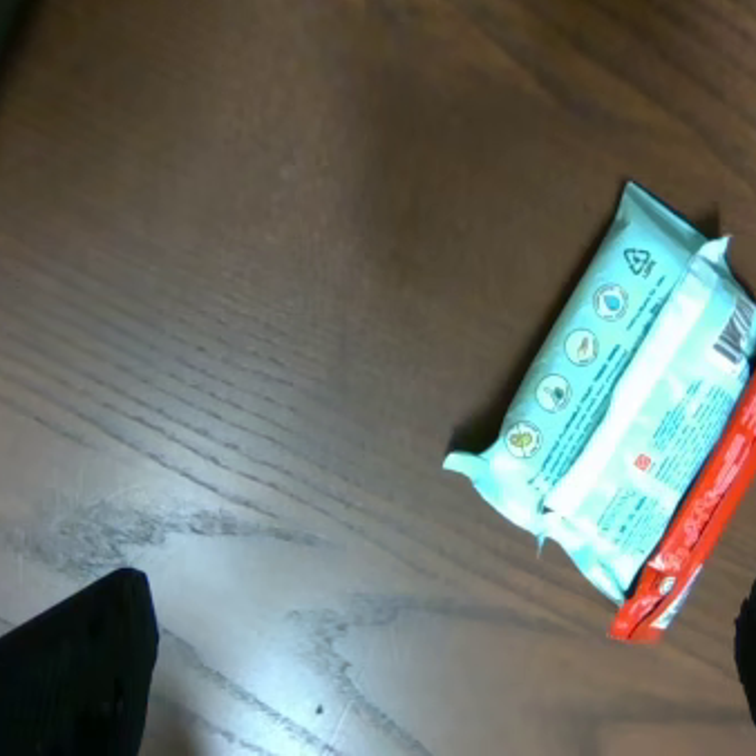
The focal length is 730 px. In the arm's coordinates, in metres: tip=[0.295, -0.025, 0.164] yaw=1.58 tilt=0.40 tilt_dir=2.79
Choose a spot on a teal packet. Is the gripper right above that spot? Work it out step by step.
Teal packet: pixel (618, 417)
Where the gripper would land: (368, 406)
Error right in the image ≈ 0.085 m
Error up in the image ≈ -0.001 m
Image right, in the arm's axes = (cos(yaw), sin(yaw)) = (cos(1.58), sin(1.58)) = (-0.009, 1.000)
Image up, in the arm's axes = (-sin(yaw), cos(yaw)) = (-1.000, -0.009)
Move = error right · image right + error up · image up = 0.085 · (-0.009, 1.000) + (-0.001) · (-1.000, -0.009) = (0.000, 0.085) m
Target = tip + move = (0.295, -0.025) + (0.000, 0.085) = (0.295, 0.060) m
Distance to move = √(0.000² + 0.085²) = 0.085 m
Lined up (within 0.02 m)? 0.085 ≥ 0.02, so no
